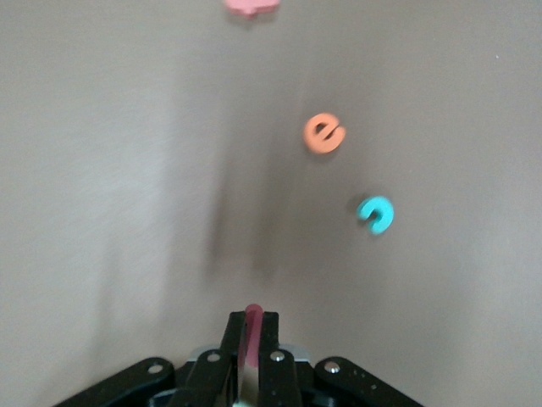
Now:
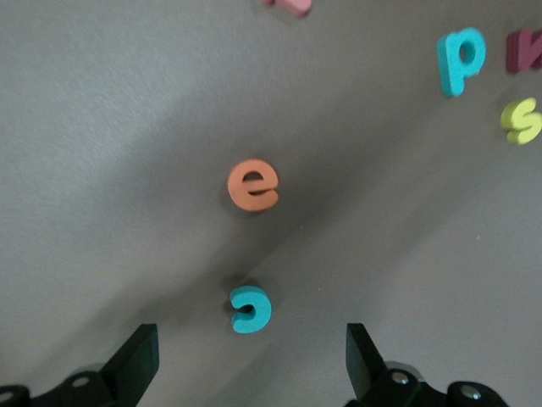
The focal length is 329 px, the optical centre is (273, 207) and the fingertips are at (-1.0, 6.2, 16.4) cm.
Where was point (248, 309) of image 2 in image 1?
[375, 214]
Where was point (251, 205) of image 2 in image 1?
[332, 145]
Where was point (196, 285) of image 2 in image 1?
[333, 221]
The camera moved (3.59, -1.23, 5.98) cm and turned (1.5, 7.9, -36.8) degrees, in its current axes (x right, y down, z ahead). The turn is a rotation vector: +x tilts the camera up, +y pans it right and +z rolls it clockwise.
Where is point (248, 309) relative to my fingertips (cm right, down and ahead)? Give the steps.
Match in image 1: (375, 214)
Lens distortion: small
With the camera's turn undone = (375, 214) rotated by (-1.5, -7.9, 36.8) degrees = (304, 266)
Shift in x = 304 - 248 = 56 px
Pixels from centre = 304 - 273 = 31 px
Depth = (focal length × move right - pixels from centre × move ahead) / shift = (329 × 3.59 - 31 × 5.98) / 56 = (1181.11 - 185.38) / 56 = 995.73 / 56 = 17.8 cm
Right of the camera = (x - centre x) × depth / focal length = (248 - 273) × 17.8 / 329 = -1.4 cm
Down from the camera = (y - centre y) × depth / focal length = (309 - 207) × 17.8 / 329 = 5.5 cm
From the fingertips = (right, down, depth) - fingertips = (-1.4, 5.5, 17.8) - (-1.0, 6.2, 16.4) = (-0.4, -0.7, 1.4) cm
Between the fingers? maybe
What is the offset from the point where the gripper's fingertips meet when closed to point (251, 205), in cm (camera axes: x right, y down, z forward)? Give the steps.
Match in image 1: (332, 145)
Lens distortion: small
With the camera's turn undone = (332, 145) rotated by (-1.5, -7.9, 36.8) degrees = (311, 187)
Shift in x = 311 - 251 = 60 px
Pixels from centre = 311 - 273 = 38 px
Depth = (focal length × move right - pixels from centre × move ahead) / shift = (329 × 3.59 - 38 × 5.98) / 60 = (1181.11 - 227.24) / 60 = 953.87 / 60 = 15.9 cm
Right of the camera = (x - centre x) × depth / focal length = (251 - 273) × 15.9 / 329 = -1.1 cm
Down from the camera = (y - centre y) × depth / focal length = (205 - 207) × 15.9 / 329 = -0.1 cm
From the fingertips = (right, down, depth) - fingertips = (-1.1, -0.1, 15.9) - (-1.0, 6.2, 16.4) = (-0.1, -6.3, -0.5) cm
Between the fingers? no
